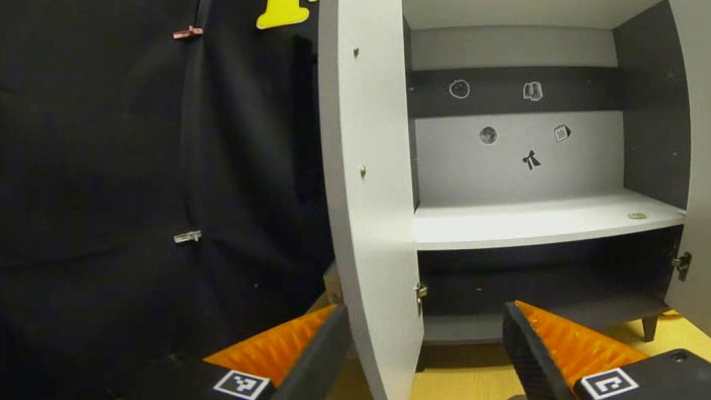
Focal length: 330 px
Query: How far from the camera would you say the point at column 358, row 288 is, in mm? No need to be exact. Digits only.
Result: 228
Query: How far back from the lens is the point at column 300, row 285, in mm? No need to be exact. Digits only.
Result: 1065
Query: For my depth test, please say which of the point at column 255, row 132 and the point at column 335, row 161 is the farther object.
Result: point at column 255, row 132
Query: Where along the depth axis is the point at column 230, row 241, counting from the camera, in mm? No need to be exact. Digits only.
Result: 1019
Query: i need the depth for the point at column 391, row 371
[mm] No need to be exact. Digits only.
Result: 294
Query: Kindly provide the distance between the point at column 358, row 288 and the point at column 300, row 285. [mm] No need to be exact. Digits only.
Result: 897
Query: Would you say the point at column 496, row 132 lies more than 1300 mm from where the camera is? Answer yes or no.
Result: no
